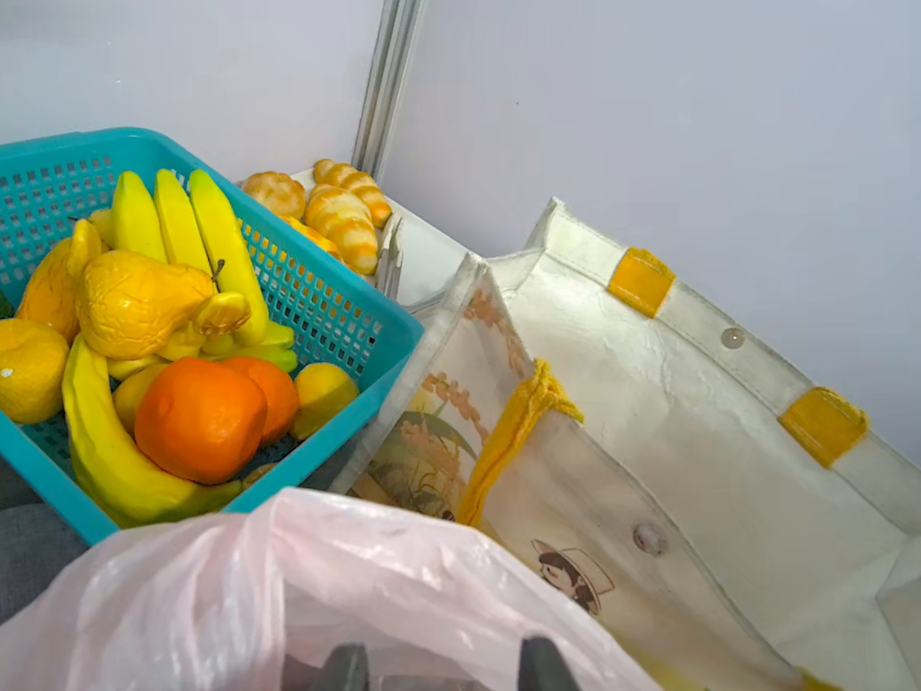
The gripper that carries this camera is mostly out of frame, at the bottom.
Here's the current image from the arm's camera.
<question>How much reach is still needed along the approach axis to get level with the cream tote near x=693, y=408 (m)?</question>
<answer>0.273 m</answer>
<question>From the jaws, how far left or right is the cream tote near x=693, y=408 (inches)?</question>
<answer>right 7.6 in</answer>
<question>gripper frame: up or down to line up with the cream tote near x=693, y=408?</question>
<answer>down</answer>
